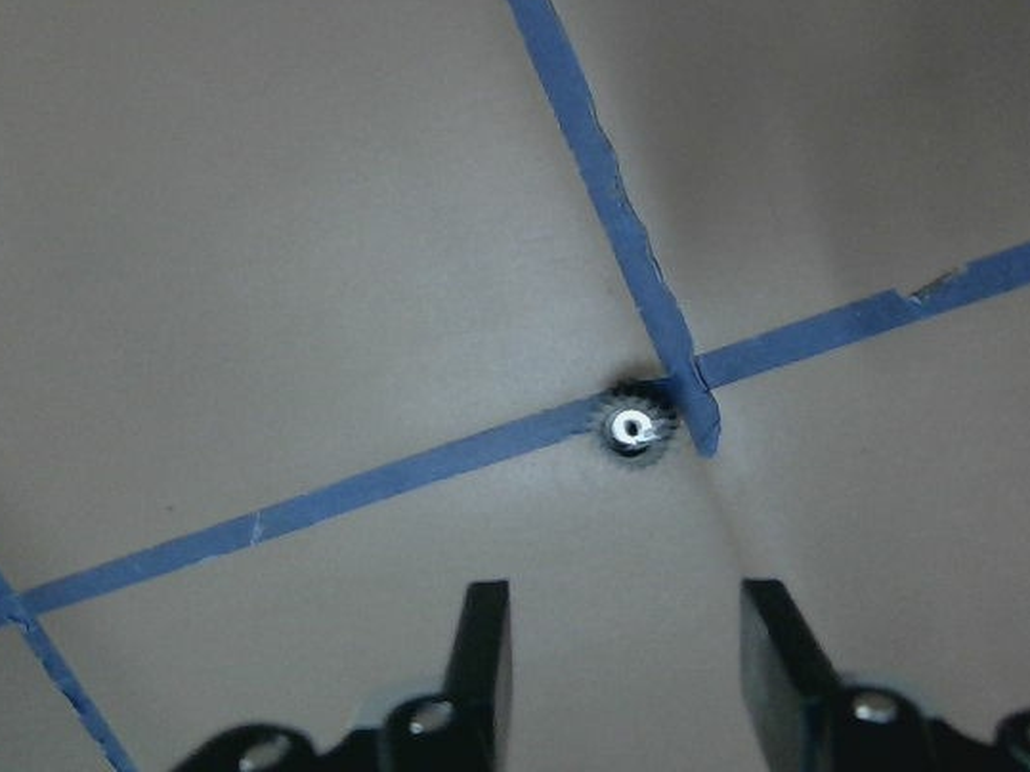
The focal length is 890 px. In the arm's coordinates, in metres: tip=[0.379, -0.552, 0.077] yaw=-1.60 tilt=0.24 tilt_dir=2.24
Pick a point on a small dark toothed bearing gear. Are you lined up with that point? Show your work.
Small dark toothed bearing gear: at (637, 417)
Going straight down, the gripper lands at: (657, 450)
Offset right in the image ≈ -0.005 m
Offset up in the image ≈ 0.010 m
Image right, in the arm's axes = (cos(yaw), sin(yaw)) = (cos(-1.60), sin(-1.60)) = (-0.029, -1.000)
Image up, in the arm's axes = (-sin(yaw), cos(yaw)) = (1.000, -0.029)
Move = offset right × image right + offset up × image up = -0.005 × (-0.029, -1.000) + 0.010 × (1.000, -0.029) = (0.010, 0.005) m
Target = tip + move = (0.379, -0.552) + (0.010, 0.005) = (0.389, -0.547) m
Distance to move = √(0.010² + 0.005²) = 0.011 m
Lined up (within 0.02 m)? 0.011 < 0.02, so yes
